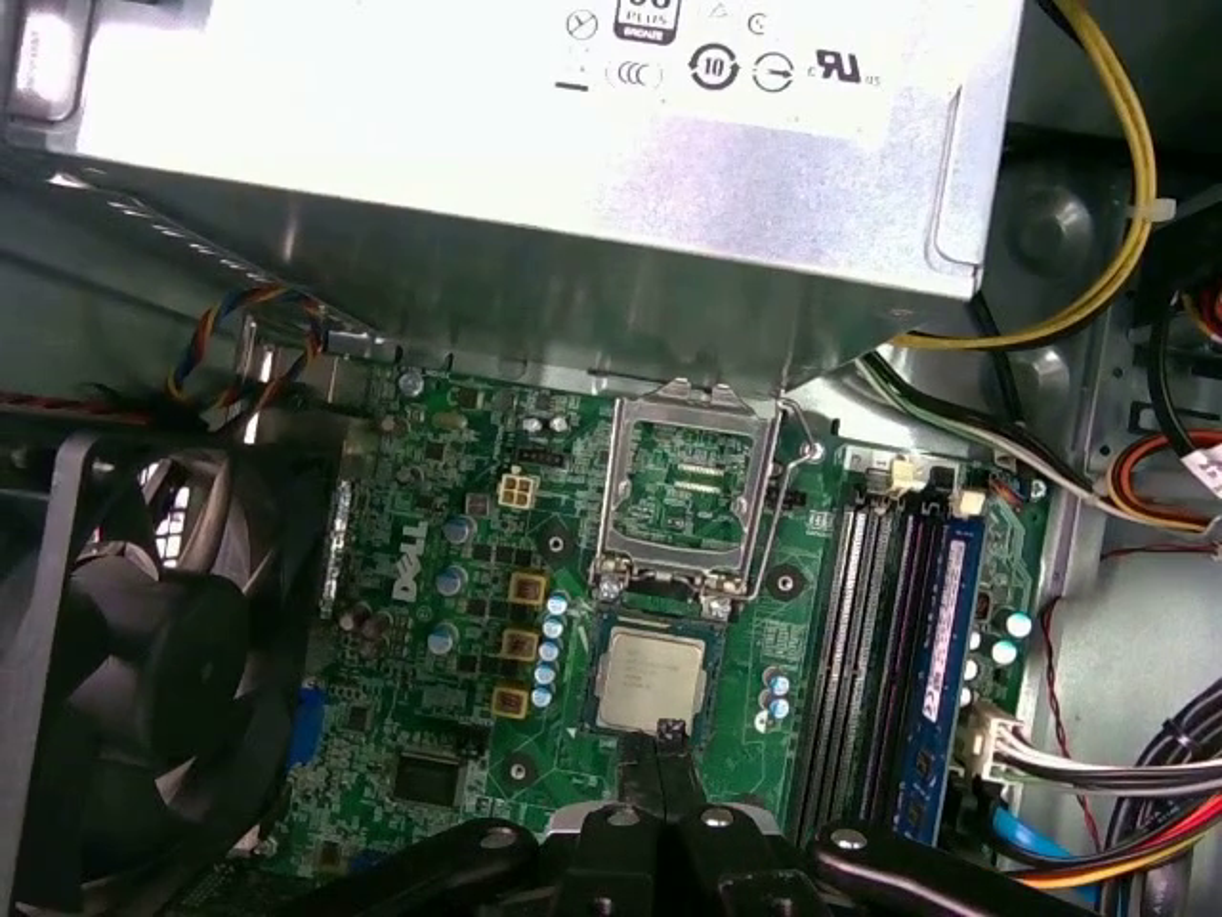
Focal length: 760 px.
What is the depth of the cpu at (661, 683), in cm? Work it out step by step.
Physical size ≈ 3.4 cm
Opposite edges: (599, 675), (703, 690)
Size in pixels = sqrt((703 - 599)^2 + (690 - 675)^2) = 105 px
Distance from the camera = focal length * physical size / size in pixels = 760 * 3.4 / 105 = 24.6 cm
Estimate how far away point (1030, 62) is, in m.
0.208
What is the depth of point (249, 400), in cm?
20.6
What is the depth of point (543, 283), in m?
0.138
